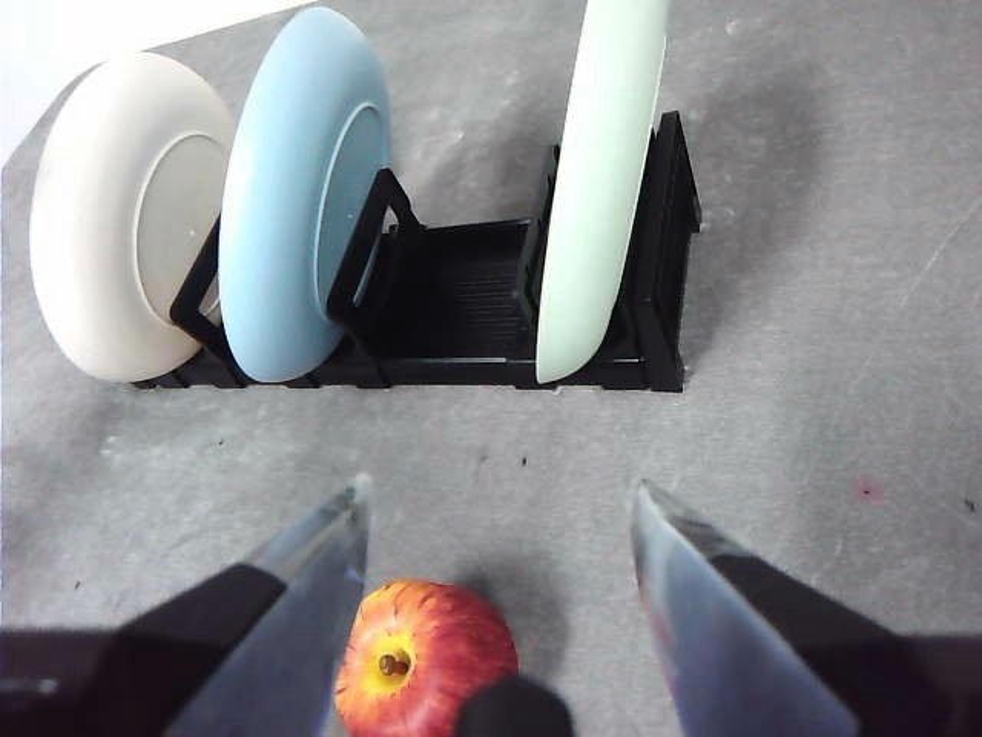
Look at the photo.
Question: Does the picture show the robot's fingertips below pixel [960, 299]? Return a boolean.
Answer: True

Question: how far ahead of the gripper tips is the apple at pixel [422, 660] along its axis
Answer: 89 millimeters

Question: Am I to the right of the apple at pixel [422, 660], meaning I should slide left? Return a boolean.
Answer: True

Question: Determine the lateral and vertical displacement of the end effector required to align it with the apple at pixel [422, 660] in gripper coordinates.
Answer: Left 30 millimeters, down 126 millimeters

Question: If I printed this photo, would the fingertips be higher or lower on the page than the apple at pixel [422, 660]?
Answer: Higher

